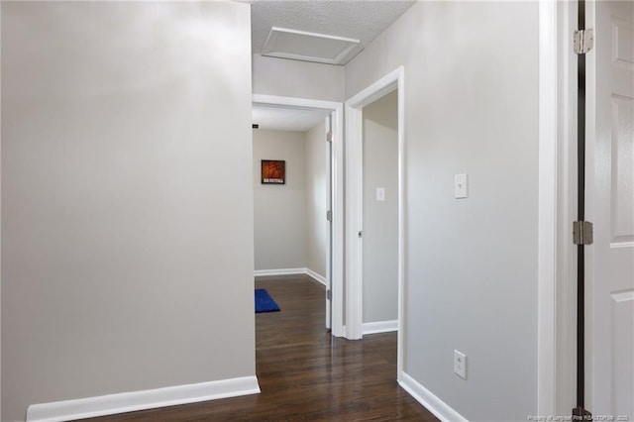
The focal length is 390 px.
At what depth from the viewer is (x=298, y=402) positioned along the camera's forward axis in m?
2.32

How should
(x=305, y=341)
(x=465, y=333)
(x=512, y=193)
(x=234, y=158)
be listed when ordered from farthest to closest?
(x=305, y=341)
(x=234, y=158)
(x=465, y=333)
(x=512, y=193)

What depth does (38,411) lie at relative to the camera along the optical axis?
2107 millimetres

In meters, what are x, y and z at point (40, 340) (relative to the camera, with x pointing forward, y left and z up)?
(2.12, 1.49, -0.70)

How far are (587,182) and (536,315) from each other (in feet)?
1.85

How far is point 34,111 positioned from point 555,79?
8.20ft

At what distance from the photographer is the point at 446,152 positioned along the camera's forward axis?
2162 mm

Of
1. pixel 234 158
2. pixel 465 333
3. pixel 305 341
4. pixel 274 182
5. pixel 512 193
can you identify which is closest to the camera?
pixel 512 193

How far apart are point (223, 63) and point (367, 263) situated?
2038mm

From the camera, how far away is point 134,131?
2.26 meters

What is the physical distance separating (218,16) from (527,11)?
5.55ft

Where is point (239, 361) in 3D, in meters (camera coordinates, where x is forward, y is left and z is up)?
(2.46, 0.49, -0.94)

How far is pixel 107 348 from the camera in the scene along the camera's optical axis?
2219 millimetres

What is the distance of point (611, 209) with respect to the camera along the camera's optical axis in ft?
5.13

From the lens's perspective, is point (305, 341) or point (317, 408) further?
point (305, 341)

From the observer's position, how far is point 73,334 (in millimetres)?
2166

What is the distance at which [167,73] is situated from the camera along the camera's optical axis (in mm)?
2312

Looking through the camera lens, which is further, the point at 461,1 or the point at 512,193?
the point at 461,1

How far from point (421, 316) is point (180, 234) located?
60.4 inches

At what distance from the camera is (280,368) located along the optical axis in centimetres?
283

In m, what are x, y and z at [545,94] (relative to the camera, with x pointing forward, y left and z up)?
(1.54, -0.89, 0.46)

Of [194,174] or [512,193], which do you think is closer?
[512,193]

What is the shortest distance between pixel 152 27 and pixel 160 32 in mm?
52
